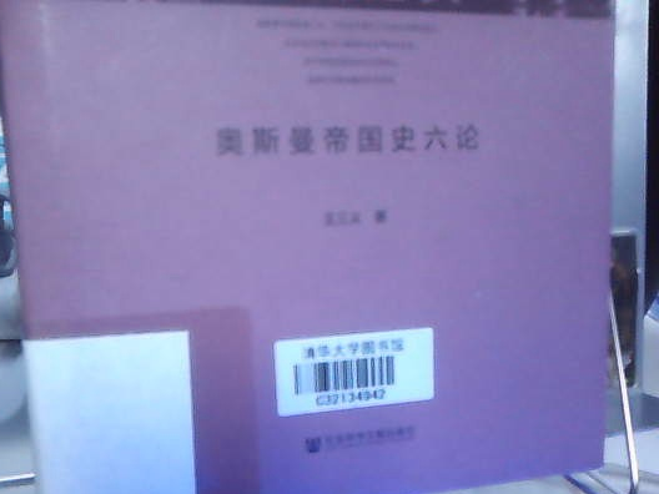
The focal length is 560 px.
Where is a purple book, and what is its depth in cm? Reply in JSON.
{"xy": [298, 250], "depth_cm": 12.1}
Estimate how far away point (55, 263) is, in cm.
11.3
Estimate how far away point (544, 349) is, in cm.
13.8
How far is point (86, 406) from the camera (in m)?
0.117
